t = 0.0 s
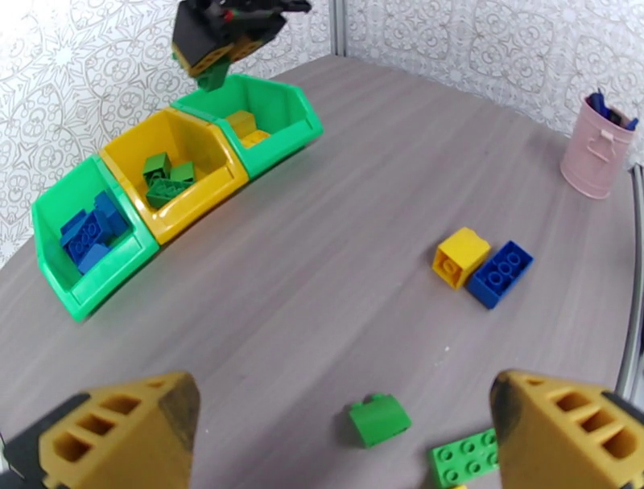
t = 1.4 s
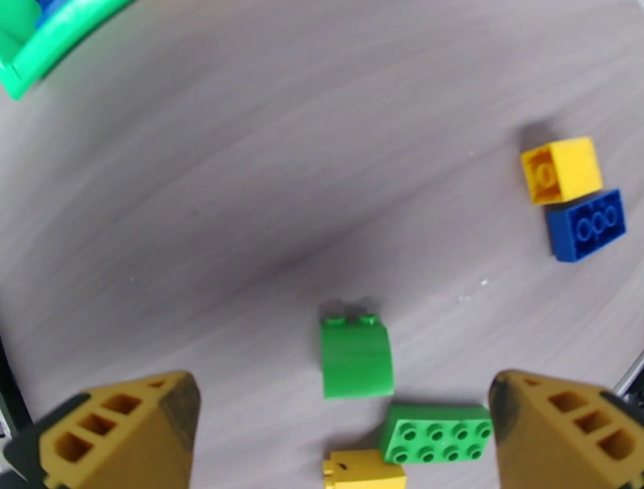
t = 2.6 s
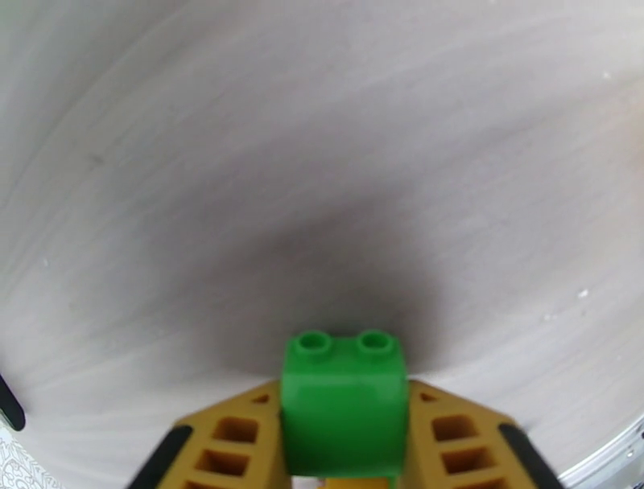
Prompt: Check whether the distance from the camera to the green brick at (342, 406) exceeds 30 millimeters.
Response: Yes

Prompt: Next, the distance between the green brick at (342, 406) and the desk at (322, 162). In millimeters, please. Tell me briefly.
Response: Just about 56 millimeters.

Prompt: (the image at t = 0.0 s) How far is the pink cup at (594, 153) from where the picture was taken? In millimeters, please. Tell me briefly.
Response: Maybe 320 millimeters.

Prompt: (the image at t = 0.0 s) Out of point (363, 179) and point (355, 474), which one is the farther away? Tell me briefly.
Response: Point (363, 179) is the farther one.

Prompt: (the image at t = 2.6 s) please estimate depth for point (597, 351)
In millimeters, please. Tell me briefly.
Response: Roughly 99 millimeters from the viewpoint.

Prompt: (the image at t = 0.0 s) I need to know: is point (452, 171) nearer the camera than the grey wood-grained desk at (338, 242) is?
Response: No

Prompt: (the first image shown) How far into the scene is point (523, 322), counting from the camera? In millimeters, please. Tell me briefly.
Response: The depth is 252 millimeters.

